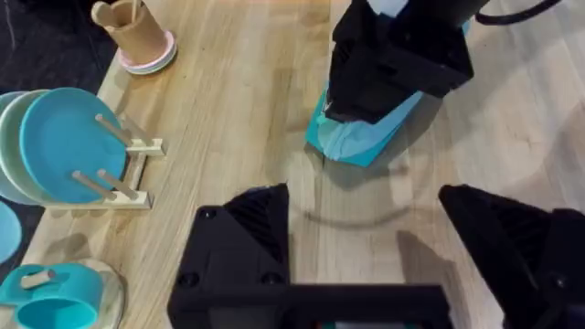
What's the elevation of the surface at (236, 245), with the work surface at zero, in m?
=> It's 0.219 m up.
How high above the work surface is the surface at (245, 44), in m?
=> It's 0.000 m up.
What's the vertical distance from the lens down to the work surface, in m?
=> The camera is at 0.320 m.
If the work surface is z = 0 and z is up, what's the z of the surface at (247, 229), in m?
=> It's 0.214 m up.
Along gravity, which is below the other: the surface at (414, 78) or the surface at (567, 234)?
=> It's the surface at (414, 78).
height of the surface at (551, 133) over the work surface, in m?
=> It's 0.000 m up.
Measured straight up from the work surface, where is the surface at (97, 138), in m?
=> It's 0.053 m up.
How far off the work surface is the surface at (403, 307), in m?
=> Its height is 0.234 m.
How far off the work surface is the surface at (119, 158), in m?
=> Its height is 0.018 m.
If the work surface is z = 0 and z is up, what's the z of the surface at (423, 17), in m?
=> It's 0.176 m up.
